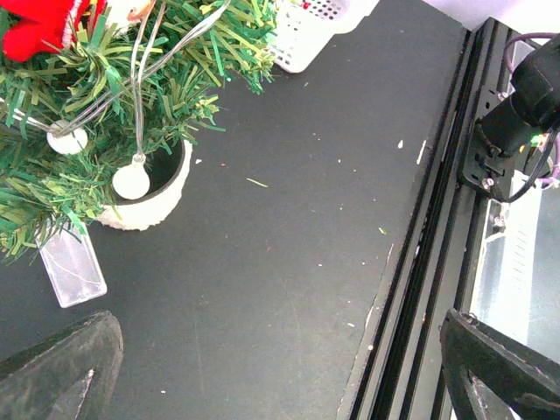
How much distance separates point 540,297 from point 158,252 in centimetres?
42.4

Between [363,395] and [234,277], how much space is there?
15.5cm

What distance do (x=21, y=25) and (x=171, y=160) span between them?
6.60 inches

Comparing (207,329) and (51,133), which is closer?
(51,133)

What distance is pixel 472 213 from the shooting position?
1.411 feet

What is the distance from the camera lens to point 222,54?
0.488 ft

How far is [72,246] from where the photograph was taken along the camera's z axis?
265mm

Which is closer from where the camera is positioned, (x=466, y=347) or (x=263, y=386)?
(x=466, y=347)

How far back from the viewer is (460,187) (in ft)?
1.432

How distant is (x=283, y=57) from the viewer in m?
0.417

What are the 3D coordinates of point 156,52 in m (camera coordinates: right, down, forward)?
(-0.048, -0.062, 0.131)

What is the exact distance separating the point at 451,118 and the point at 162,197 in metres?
0.425

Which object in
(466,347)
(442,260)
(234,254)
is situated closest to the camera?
(466,347)

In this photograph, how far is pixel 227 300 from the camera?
30.4cm

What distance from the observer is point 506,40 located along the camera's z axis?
614 mm

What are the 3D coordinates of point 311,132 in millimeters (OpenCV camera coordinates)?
(36, -95, 409)

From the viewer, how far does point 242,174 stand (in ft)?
1.183

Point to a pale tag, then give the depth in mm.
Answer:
(72, 269), 263 mm
